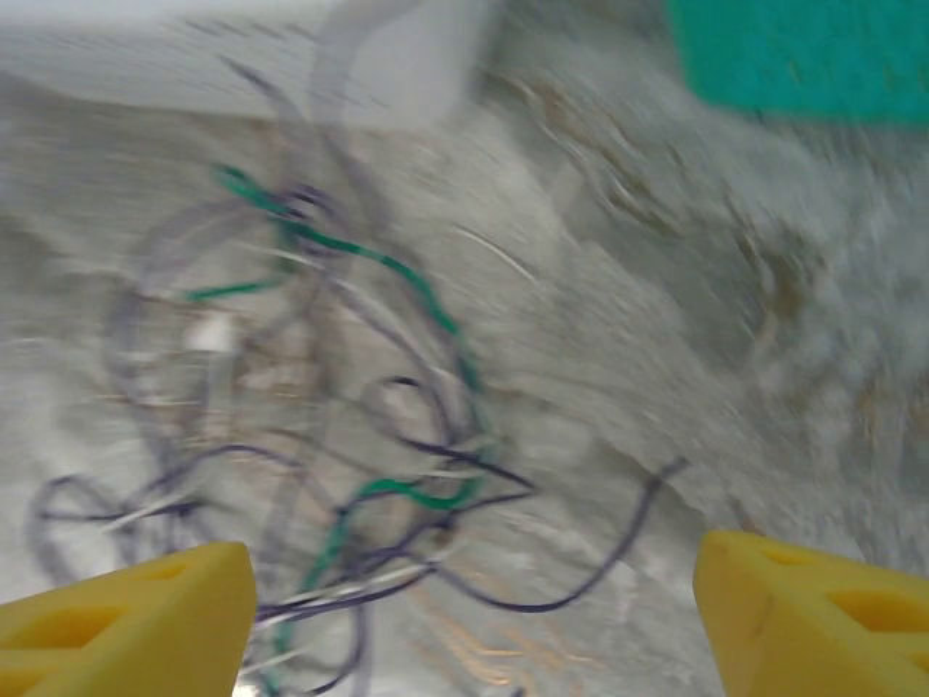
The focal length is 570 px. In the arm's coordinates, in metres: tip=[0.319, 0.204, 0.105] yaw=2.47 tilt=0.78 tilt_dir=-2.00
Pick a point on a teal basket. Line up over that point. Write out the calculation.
Teal basket: at (820, 58)
Going straight down, the gripper lands at: (538, 548)
Error right in the picture ≈ 0.085 m
Error up in the picture ≈ 0.116 m
Picture right, in the arm's axes = (cos(yaw), sin(yaw)) = (cos(2.47), sin(2.47)) = (-0.783, 0.622)
Picture up, in the arm's axes = (-sin(yaw), cos(yaw)) = (-0.622, -0.783)
Move = error right × picture right + error up × picture up = 0.085 × (-0.783, 0.622) + 0.116 × (-0.622, -0.783) = (-0.139, -0.038) m
Target = tip + move = (0.319, 0.204) + (-0.139, -0.038) = (0.180, 0.166) m
Length of the move = √((-0.139)² + (-0.038)²) = 0.144 m
Lined up to begin with (within 0.02 m)? 0.144 ≥ 0.02, so no
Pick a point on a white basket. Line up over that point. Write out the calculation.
White basket: at (111, 51)
Going straight down, the gripper lands at: (538, 548)
Error right in the picture ≈ -0.137 m
Error up in the picture ≈ 0.172 m
Picture right, in the arm's axes = (cos(yaw), sin(yaw)) = (cos(2.47), sin(2.47)) = (-0.783, 0.622)
Picture up, in the arm's axes = (-sin(yaw), cos(yaw)) = (-0.622, -0.783)
Move = error right × picture right + error up × picture up = -0.137 × (-0.783, 0.622) + 0.172 × (-0.622, -0.783) = (0.000, -0.220) m
Target = tip + move = (0.319, 0.204) + (0.000, -0.220) = (0.319, -0.016) m
Length of the move = √(0.000² + (-0.220)²) = 0.220 m
Lined up to begin with (within 0.02 m)? 0.220 ≥ 0.02, so no
